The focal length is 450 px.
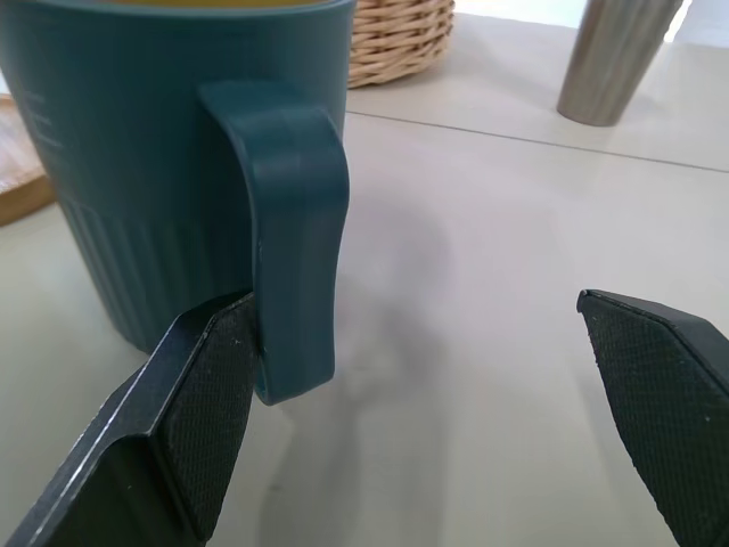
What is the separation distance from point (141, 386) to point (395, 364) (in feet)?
0.31

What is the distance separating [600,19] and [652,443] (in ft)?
0.97

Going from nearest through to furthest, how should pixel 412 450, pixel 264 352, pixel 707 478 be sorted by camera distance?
pixel 707 478 → pixel 264 352 → pixel 412 450

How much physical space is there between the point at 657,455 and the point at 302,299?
67 millimetres

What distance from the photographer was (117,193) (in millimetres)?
92

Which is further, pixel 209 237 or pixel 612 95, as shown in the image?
pixel 612 95

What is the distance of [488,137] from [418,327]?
0.19 meters

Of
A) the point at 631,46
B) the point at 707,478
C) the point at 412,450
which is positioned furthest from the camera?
the point at 631,46

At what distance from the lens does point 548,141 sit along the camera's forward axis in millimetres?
300

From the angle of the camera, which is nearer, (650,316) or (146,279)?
(650,316)

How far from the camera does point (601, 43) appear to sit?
285 millimetres

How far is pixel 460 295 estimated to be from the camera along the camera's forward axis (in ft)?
0.57

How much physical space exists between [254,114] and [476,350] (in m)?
0.11

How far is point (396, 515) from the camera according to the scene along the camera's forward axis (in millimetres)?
111

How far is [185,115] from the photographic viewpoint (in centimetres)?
7.9

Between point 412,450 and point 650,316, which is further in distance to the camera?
point 412,450

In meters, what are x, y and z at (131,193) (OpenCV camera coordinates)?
(-0.046, -0.016, 0.091)

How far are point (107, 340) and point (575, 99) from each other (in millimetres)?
323

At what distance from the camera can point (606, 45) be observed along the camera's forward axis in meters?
0.28

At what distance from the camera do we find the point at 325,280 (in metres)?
0.09

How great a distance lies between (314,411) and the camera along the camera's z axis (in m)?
0.13

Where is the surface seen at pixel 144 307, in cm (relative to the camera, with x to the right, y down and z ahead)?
(-5.7, 0.9, 11.9)

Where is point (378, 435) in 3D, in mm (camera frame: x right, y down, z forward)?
(6, 46, 126)
